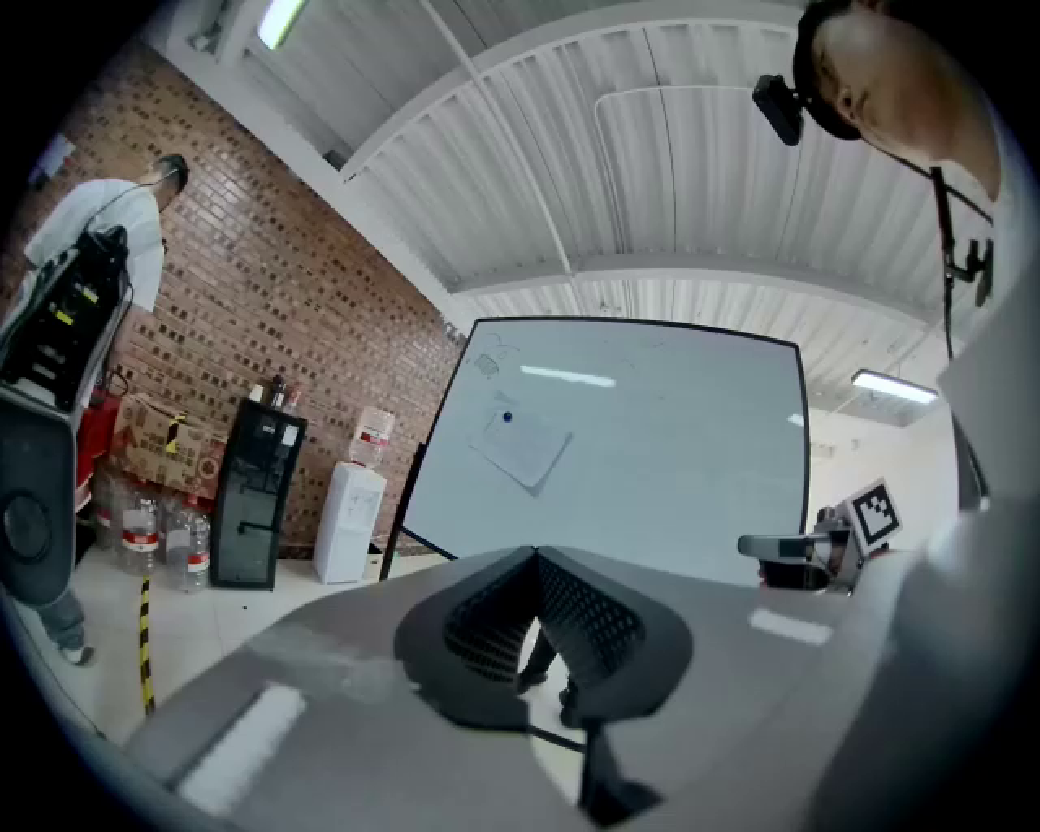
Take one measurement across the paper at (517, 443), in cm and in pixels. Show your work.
True size ≈ 19.8 cm
Edge pixels: (501, 469), (536, 414)
Size in pixels = √((536 - 501)² + (469 - 414)²) = 65 px
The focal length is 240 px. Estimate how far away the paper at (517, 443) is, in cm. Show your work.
Distance = focal length × true size / size in pixels = 240 × 19.8 / 65 = 73.1 cm
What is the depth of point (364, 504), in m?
1.65
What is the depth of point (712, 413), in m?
0.55
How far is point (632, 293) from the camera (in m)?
1.77
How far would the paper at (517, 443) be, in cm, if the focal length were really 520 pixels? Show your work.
Distance = focal length × true size / size in pixels = 520 × 19.8 / 65 = 158.4 cm
